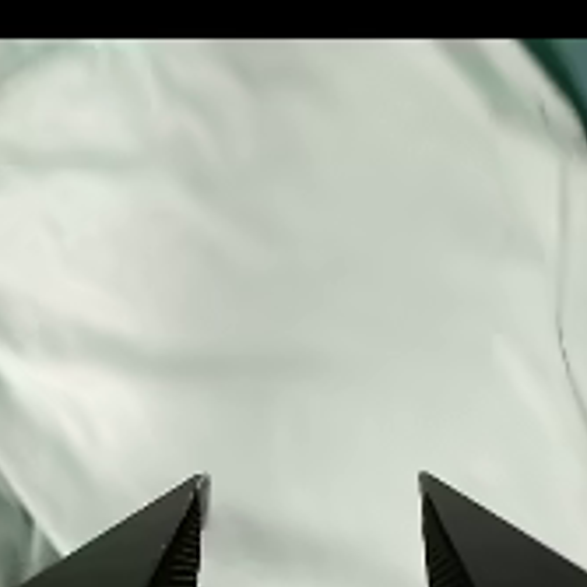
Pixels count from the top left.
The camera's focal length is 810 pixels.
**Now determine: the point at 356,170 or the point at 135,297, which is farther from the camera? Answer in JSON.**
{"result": "point at 135,297"}

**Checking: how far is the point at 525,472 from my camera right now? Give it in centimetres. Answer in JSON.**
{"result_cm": 30.1}

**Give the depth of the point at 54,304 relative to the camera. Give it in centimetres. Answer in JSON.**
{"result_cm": 43.2}

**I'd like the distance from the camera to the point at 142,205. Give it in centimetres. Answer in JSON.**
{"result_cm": 38.9}

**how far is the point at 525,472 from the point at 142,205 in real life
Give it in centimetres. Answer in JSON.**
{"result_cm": 21.3}

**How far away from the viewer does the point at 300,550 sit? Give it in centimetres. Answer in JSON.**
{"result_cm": 36.5}

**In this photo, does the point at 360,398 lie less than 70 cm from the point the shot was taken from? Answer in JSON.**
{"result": true}

